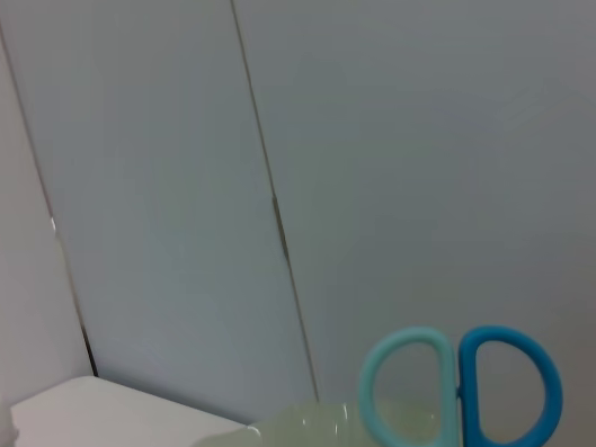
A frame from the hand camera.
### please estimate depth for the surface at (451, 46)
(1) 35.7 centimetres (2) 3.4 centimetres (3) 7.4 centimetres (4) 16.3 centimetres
(1) 35.7 centimetres

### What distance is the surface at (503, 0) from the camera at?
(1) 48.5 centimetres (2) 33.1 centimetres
(2) 33.1 centimetres

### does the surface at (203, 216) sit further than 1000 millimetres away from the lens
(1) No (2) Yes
(1) No

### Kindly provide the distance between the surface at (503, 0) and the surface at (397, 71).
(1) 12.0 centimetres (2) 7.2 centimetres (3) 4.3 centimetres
(2) 7.2 centimetres

